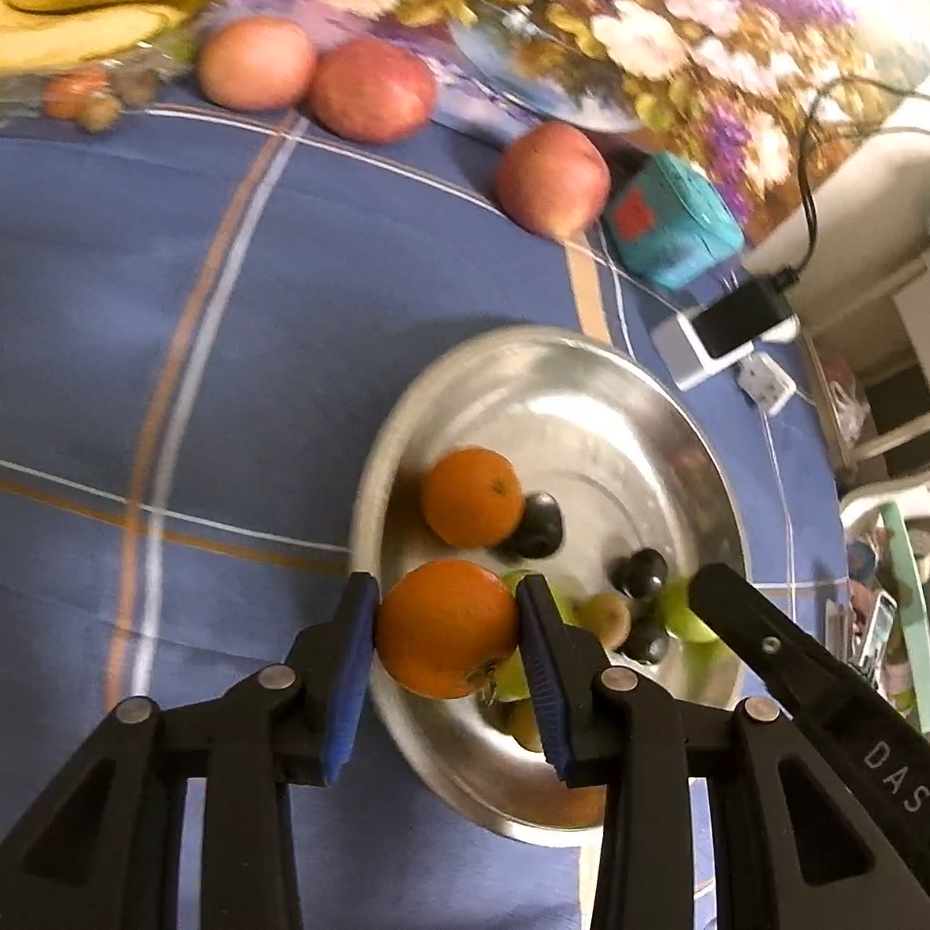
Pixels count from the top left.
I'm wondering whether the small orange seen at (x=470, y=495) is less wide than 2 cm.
no
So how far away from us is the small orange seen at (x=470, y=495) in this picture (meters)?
0.173 m
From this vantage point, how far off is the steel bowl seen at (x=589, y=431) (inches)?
9.8 in
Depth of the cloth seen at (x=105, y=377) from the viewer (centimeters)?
15.2 cm
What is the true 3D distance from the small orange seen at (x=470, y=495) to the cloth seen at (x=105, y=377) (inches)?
5.8 in
